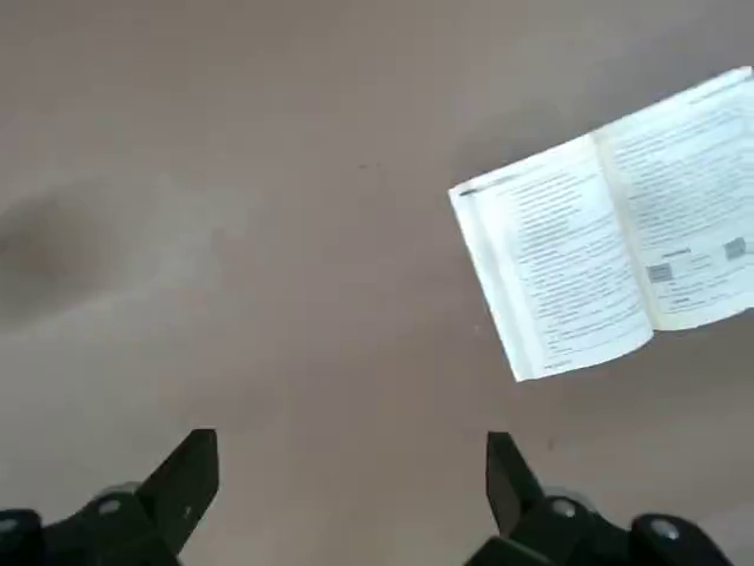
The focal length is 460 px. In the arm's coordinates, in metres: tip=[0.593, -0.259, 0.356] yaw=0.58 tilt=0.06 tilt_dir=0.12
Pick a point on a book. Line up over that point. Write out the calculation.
Book: pixel (610, 238)
Spot straight below the gripper: (360, 286)
Offset right in the picture ~ 0.269 m
Offset up in the picture ~ 0.053 m
Picture right, in the arm's axes = (cos(yaw), sin(yaw)) = (cos(0.58), sin(0.58)) = (0.836, 0.548)
Picture up, in the arm's axes = (-sin(yaw), cos(yaw)) = (-0.548, 0.836)
Move = offset right * picture right + offset up * picture up = 0.269 * (0.836, 0.548) + 0.053 * (-0.548, 0.836) = (0.196, 0.192) m
New position = tip + move = (0.593, -0.259) + (0.196, 0.192) = (0.789, -0.067) m
Distance to move = sqrt(0.196**2 + 0.192**2) = 0.274 m
Lined up before moving (within 0.02 m)? 0.274 >= 0.02, so no
